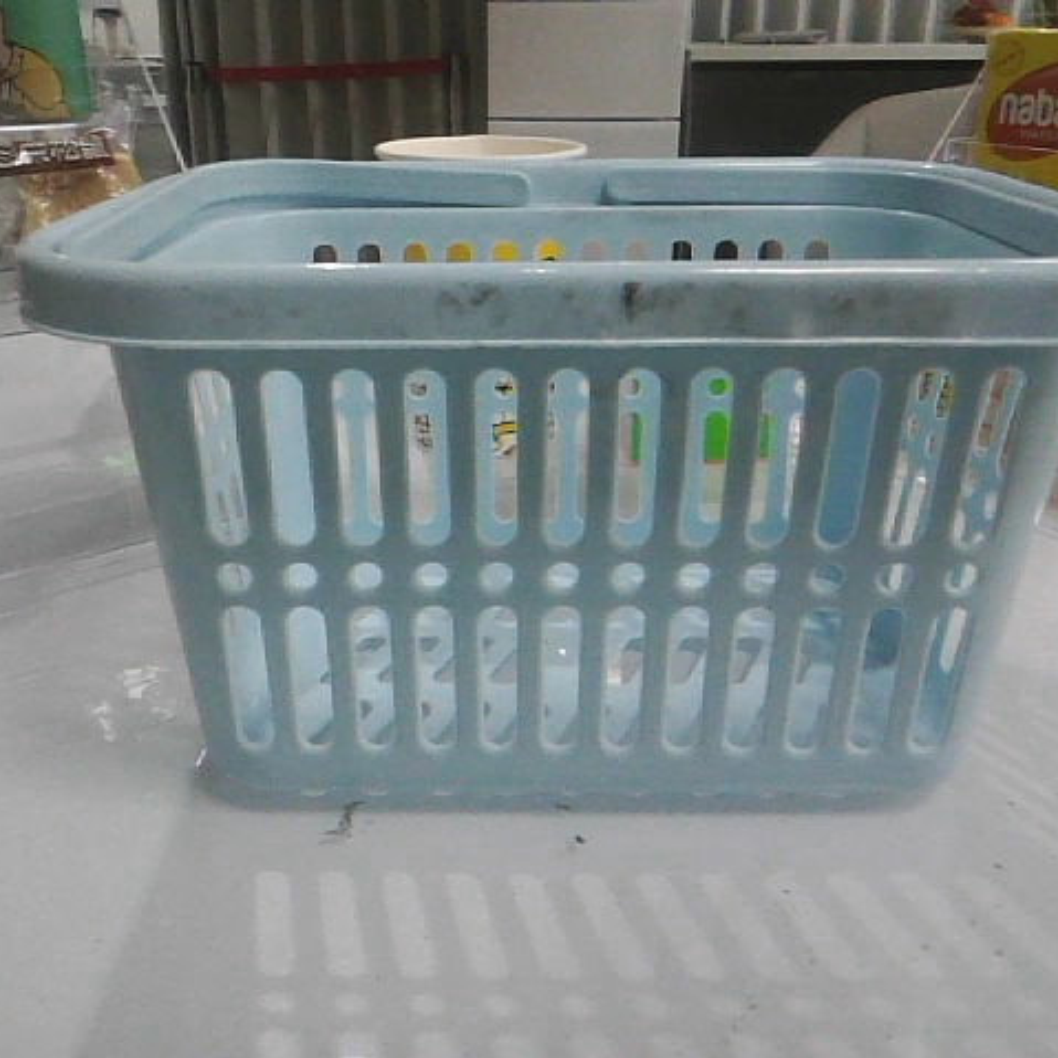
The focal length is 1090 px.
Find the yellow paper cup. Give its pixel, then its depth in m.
(462, 149), 0.681 m
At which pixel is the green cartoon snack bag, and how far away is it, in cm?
(20, 60), 58.9 cm
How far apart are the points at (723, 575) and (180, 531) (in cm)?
15.7
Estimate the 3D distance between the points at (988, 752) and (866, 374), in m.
0.173
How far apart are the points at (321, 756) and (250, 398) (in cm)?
12.1
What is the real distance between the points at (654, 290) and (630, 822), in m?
0.181
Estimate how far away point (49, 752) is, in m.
0.390
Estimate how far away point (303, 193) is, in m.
0.464
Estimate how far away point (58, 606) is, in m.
0.490
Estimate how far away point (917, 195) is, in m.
0.436
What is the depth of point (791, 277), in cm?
25.6
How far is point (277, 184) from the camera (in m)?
0.458
